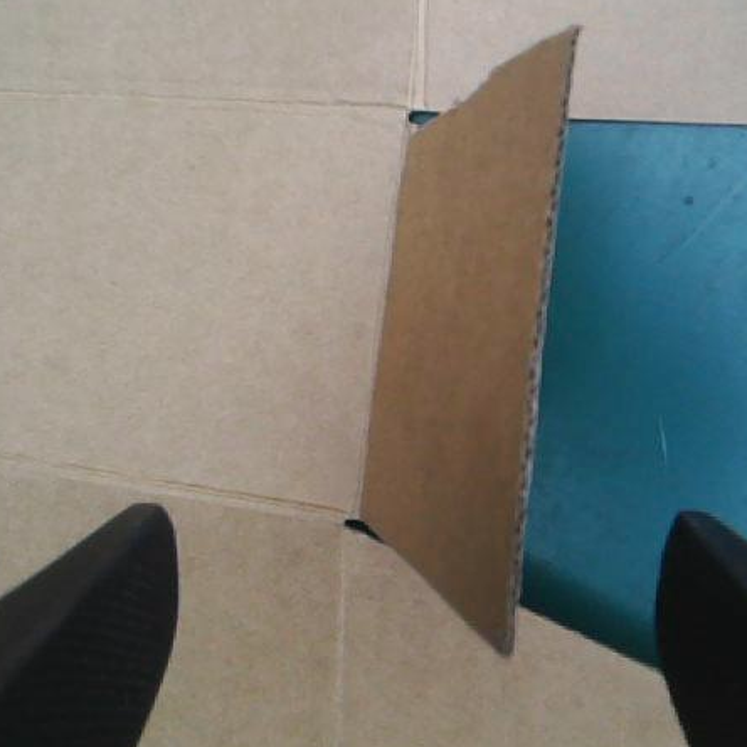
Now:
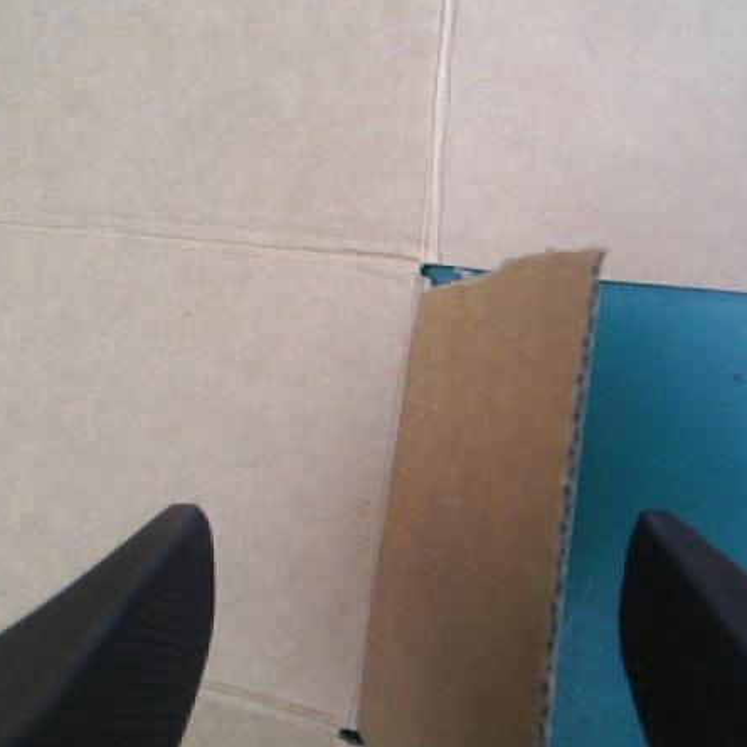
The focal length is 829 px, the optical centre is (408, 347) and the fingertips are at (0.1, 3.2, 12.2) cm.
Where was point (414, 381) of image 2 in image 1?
[405, 211]
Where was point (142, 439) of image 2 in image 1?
[154, 283]
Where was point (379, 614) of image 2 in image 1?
[378, 414]
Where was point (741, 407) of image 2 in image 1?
[692, 226]
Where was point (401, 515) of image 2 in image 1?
[396, 324]
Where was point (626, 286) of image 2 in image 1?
[592, 123]
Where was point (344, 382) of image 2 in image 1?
[340, 222]
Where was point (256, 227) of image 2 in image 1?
[255, 84]
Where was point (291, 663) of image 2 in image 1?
[300, 468]
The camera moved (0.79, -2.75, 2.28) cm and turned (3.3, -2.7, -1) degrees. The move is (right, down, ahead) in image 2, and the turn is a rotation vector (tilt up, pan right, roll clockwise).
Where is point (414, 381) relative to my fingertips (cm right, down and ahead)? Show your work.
In image 1: (405, 211)
Lens distortion: small
With the camera's turn undone = (405, 211) rotated by (-3.3, 2.7, 1) degrees = (446, 260)
Parallax in y = 260 - 381 = -121 px
Pixels from centre = 260 - 347 = -87 px
Depth = (focal length · move down - pixels from centre · move ahead) / parallax = (829 · (-2.75) - (-87) · 2.28) / (-121) = (-2279.75 - (-198.36)) / (-121) = -2081.39 / (-121) = 17.2 cm
Right of the camera = (x - centre x) · depth / focal length = (414 - 408) · 17.2 / 829 = 0.1 cm
Down from the camera = (y - centre y) · depth / focal length = (381 - 347) · 17.2 / 829 = 0.7 cm
From the fingertips = (right, down, depth) - fingertips = (0.1, 0.7, 17.2) - (0.1, 3.2, 12.2) = (0.0, -2.5, 5.0) cm
Between the fingers? no
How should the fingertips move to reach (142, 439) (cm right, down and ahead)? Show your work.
In image 1: (154, 283)
Lens distortion: small
With the camera's turn undone = (154, 283) rotated by (-3.3, 2.7, 1) degrees = (198, 327)
Parallax in y = 327 - 439 = -112 px
Pixels from centre = 327 - 347 = -20 px
Depth = (focal length · move down - pixels from centre · move ahead) / parallax = (829 · (-2.75) - (-20) · 2.28) / (-112) = (-2279.75 - (-45.6)) / (-112) = -2234.15 / (-112) = 19.9 cm
Right of the camera = (x - centre x) · depth / focal length = (142 - 408) · 19.9 / 829 = -6.4 cm
Down from the camera = (y - centre y) · depth / focal length = (439 - 347) · 19.9 / 829 = 2.2 cm
From the fingertips = (right, down, depth) - fingertips = (-6.4, 2.2, 19.9) - (0.1, 3.2, 12.2) = (-6.5, -1.0, 7.7) cm
Between the fingers? no
